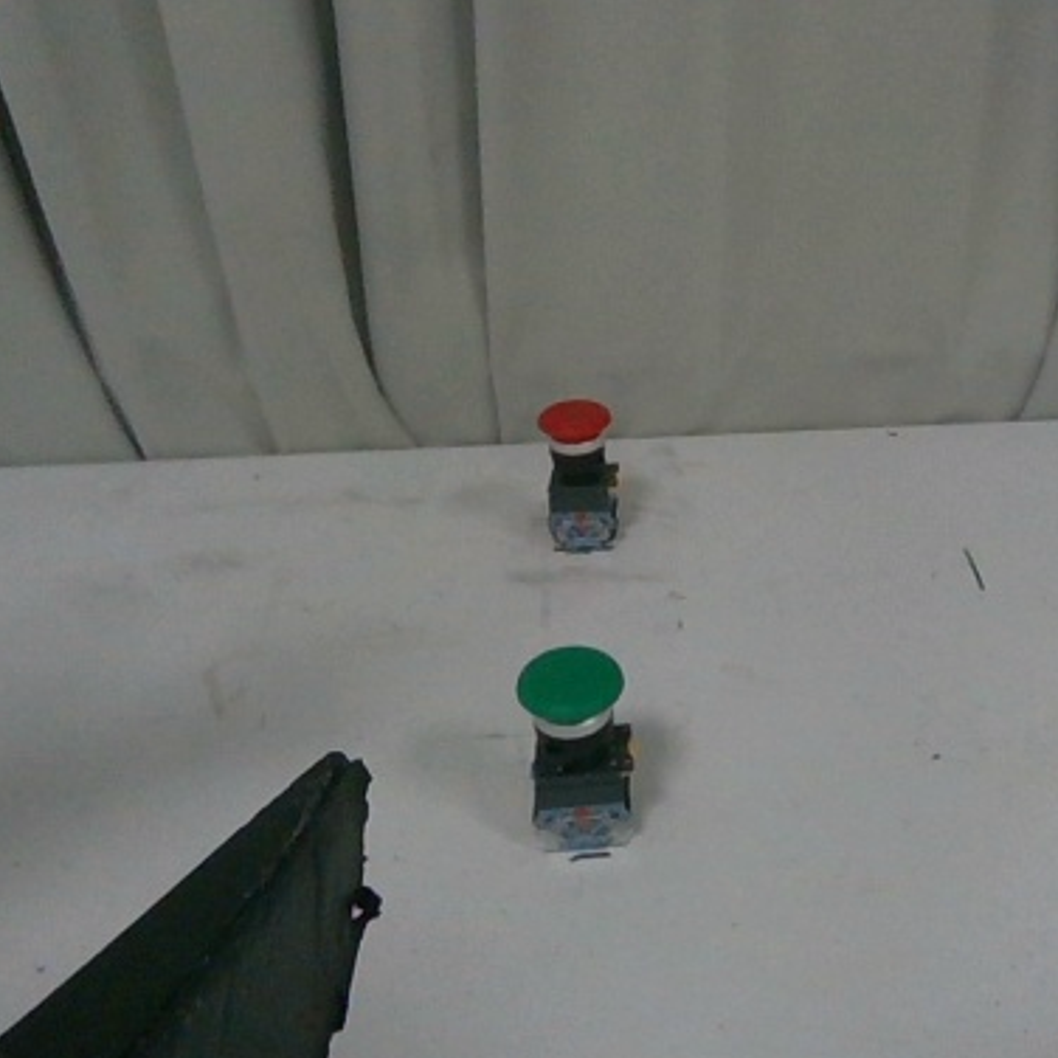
proximity winner the green button near column 569, row 687 vs the red button near column 578, row 420:
The green button.
the green button near column 569, row 687 width (real):
3.7 cm.
distance the red button near column 578, row 420 to the green button near column 569, row 687:
21.6 cm.
